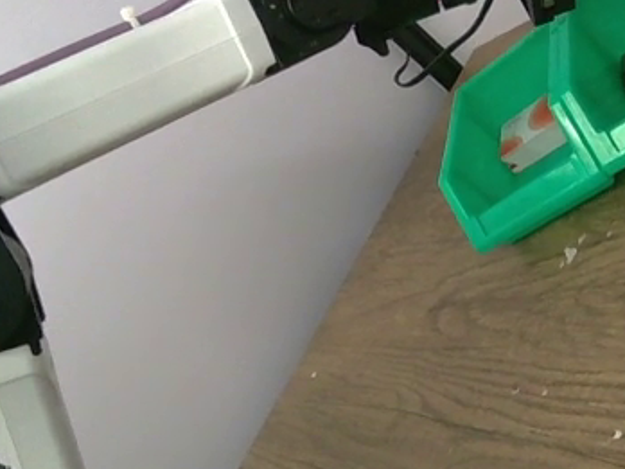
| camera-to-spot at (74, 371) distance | 739 millimetres |
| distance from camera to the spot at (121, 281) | 770 millimetres |
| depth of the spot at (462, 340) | 552 millimetres |
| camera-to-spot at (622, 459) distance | 367 millimetres |
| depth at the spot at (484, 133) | 644 millimetres |
